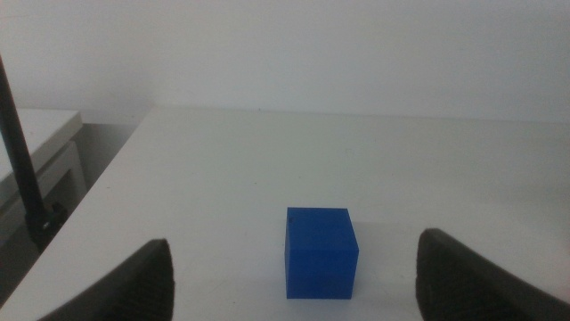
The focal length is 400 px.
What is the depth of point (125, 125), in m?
0.667
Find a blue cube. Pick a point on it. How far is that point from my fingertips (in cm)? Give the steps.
Where the fingertips would meet: pixel (302, 259), depth ≈ 11.9 cm
Blue cube: pixel (321, 245), depth ≈ 28.9 cm
Ahead = object depth - fingertip depth = 28.9 - 11.9 = 17.0 cm
Right of the fingertips ≈ 2.0 cm
Down from the fingertips ≈ 3.1 cm
Straight-line distance = √(ahead² + right² + down²) = √(17.0² + 2.0² + 3.1²) = 17.4 cm
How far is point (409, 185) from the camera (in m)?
0.465
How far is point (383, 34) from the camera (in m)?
0.581
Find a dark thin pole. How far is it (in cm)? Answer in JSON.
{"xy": [12, 134], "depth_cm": 41.6}
